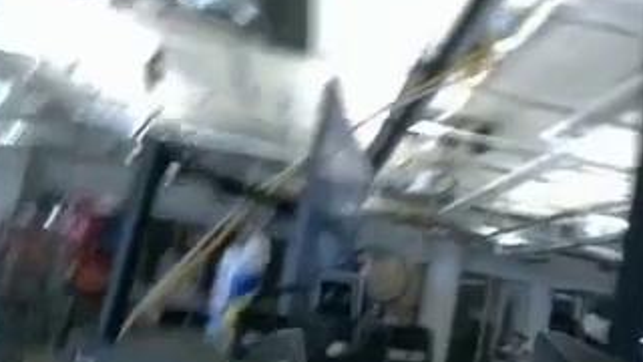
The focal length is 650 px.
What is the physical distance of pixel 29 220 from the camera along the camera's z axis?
158.41 inches

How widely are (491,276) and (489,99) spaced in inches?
54.44

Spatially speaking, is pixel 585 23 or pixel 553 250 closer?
pixel 585 23

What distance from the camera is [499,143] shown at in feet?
13.61

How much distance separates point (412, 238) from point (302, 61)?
1586 mm

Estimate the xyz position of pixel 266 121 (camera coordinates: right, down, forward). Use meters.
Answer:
(-0.350, -0.375, 4.322)

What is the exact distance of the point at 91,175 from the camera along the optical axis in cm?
421.5

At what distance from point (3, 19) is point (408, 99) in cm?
235.6

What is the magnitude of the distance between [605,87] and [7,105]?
3.61 m

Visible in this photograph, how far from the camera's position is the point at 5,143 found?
419.6 centimetres

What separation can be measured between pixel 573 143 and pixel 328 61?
161.9 centimetres

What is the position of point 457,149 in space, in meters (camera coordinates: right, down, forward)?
(0.900, -0.200, 4.291)

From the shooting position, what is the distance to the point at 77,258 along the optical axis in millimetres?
3980

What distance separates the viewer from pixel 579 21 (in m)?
3.14

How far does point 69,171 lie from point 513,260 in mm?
3040

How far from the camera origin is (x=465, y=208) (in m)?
4.62

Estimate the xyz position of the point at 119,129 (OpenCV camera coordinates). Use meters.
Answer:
(-1.303, -0.322, 4.371)

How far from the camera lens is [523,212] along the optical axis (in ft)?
15.19

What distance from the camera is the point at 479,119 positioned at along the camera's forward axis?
13.048 ft

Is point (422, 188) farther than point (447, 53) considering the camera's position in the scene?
Yes
